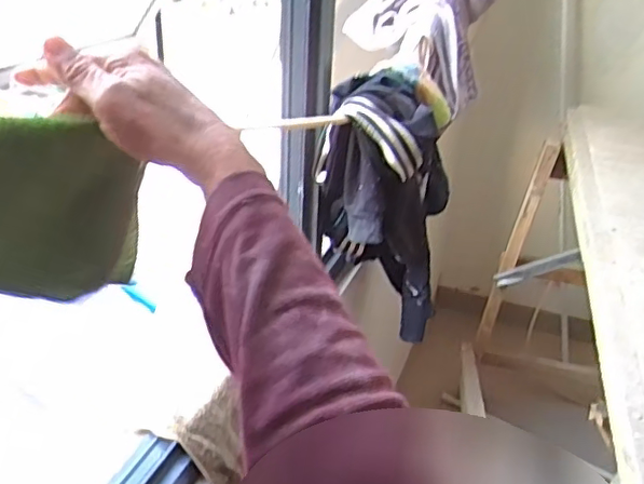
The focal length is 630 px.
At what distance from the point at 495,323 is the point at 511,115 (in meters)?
0.64

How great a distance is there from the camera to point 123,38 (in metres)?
1.68

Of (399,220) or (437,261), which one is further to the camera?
(437,261)

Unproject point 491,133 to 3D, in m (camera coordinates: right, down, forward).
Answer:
(0.541, -0.346, 2.013)

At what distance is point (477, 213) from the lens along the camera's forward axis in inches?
82.80

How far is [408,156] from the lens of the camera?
873 millimetres

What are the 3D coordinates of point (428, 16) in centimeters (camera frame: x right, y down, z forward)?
(19.5, -41.1, 115.3)

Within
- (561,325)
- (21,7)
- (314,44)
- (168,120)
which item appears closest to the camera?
(168,120)

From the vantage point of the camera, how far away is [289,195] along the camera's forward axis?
0.96 metres

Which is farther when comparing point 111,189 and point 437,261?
point 437,261

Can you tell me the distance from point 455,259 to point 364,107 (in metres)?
1.45

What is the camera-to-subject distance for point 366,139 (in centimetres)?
87.8

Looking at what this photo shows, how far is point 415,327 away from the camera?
1187 millimetres

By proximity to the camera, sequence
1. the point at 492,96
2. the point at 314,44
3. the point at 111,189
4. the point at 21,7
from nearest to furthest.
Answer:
1. the point at 111,189
2. the point at 314,44
3. the point at 21,7
4. the point at 492,96

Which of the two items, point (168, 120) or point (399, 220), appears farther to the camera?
point (399, 220)

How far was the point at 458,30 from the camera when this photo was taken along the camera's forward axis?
3.910 feet

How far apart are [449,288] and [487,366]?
529 mm

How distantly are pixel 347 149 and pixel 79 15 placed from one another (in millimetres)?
1083

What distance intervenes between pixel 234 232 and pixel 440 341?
210.6 centimetres

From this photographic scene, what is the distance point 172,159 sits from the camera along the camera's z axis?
0.36m

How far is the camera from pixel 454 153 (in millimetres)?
2207

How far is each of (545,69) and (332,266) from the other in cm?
104.2

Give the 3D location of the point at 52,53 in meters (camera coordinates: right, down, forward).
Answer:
(-0.155, -0.108, 0.361)
